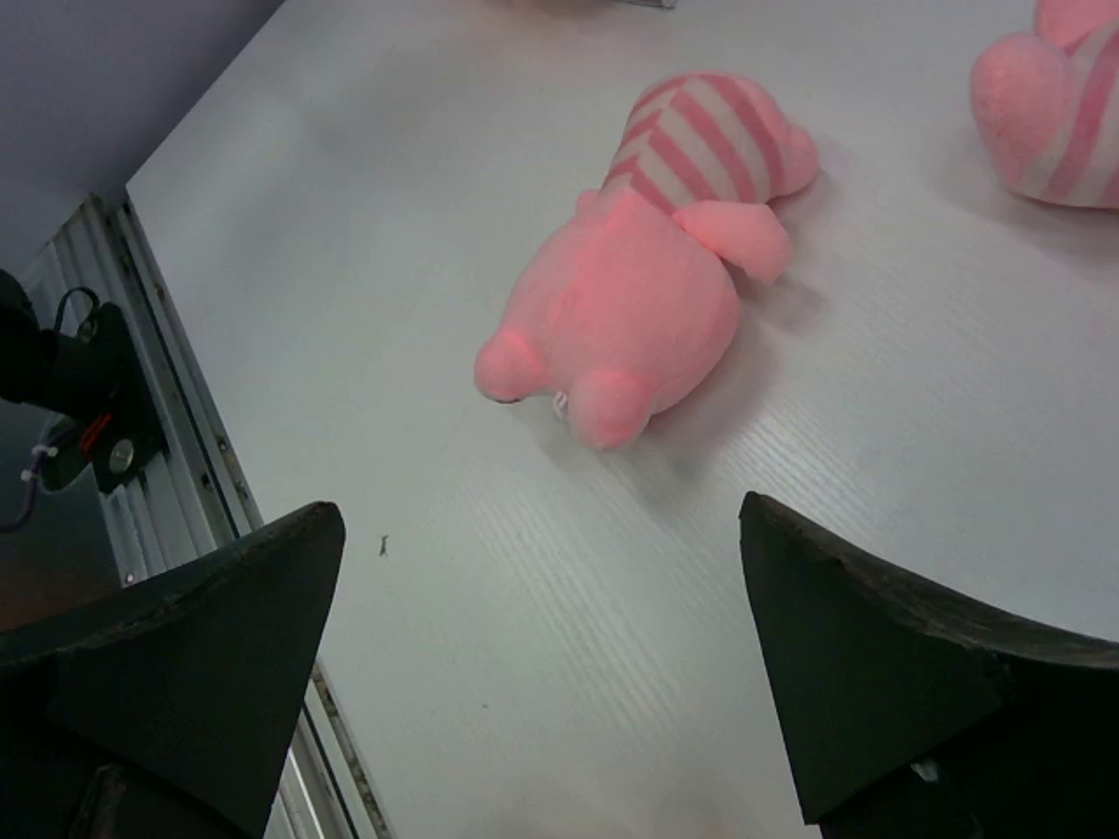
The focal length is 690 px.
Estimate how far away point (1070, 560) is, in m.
0.26
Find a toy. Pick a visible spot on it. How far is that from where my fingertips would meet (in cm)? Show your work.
Where the fingertips would meet: pixel (538, 514), depth ≈ 14.9 cm
Toy: pixel (619, 318), depth ≈ 30.0 cm
Ahead = object depth − fingertip depth = 30.0 − 14.9 = 15.1 cm
Right of the fingertips ≈ 3.0 cm
Down from the fingertips ≈ -6.5 cm
Straight-line distance = √(ahead² + right² + down²) = √(15.1² + 3.0² + (-6.5)²) = 16.7 cm
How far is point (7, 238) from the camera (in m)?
0.73
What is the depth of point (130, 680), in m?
0.08
